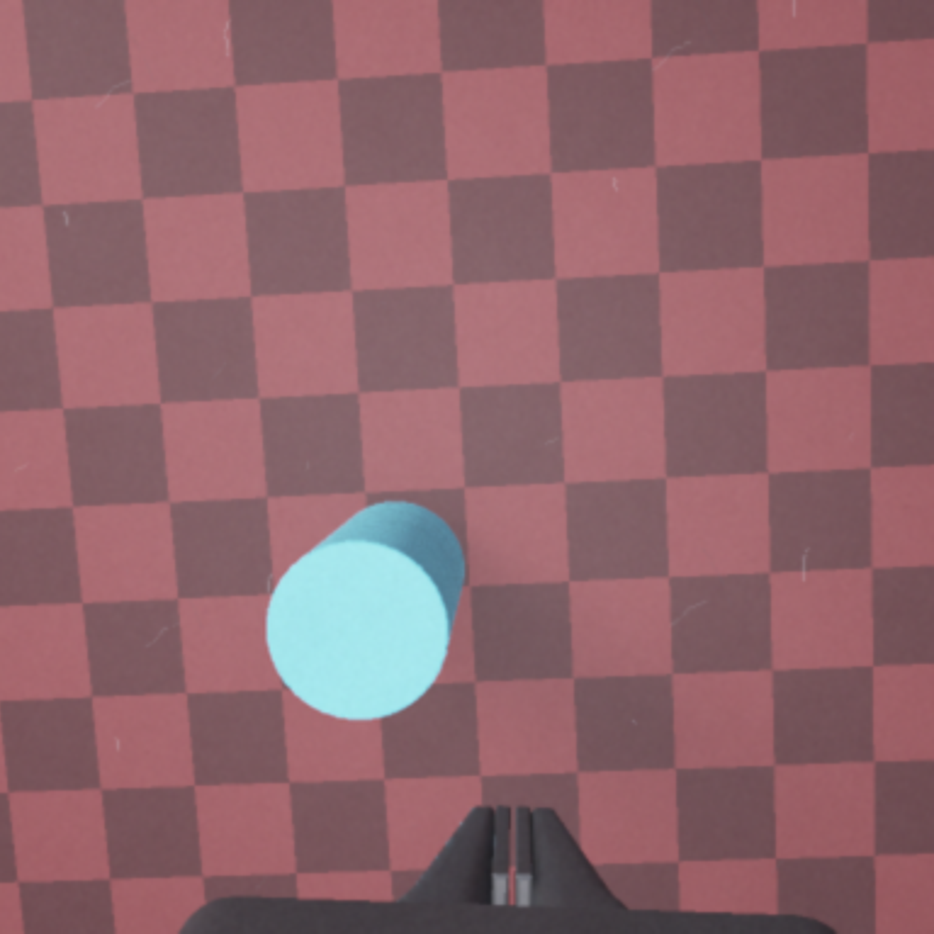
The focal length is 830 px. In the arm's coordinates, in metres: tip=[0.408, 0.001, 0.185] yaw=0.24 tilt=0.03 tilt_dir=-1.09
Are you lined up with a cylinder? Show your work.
Cylinder: pixel (368, 611)
Where the gripper would land: (512, 577)
Gap right in the image ≈ -0.042 m
Gap up in the image ≈ 0.008 m (measured in the arm's xy plane; from this camera angle, the point appears below the landing spot)
Image right, in the arm's axes = (cos(yaw), sin(yaw)) = (cos(0.24), sin(0.24)) = (0.971, 0.238)
Image up, in the arm's axes = (-sin(yaw), cos(yaw)) = (-0.238, 0.971)
Move = gap right × image right + gap up × image up = -0.042 × (0.971, 0.238) + 0.008 × (-0.238, 0.971) = (-0.043, -0.002) m
Target = tip + move = (0.408, 0.001) + (-0.043, -0.002) = (0.365, -0.001) m
Distance to move = √((-0.043)² + (-0.002)²) = 0.043 m
Lined up (within 0.02 m)? 0.043 ≥ 0.02, so no
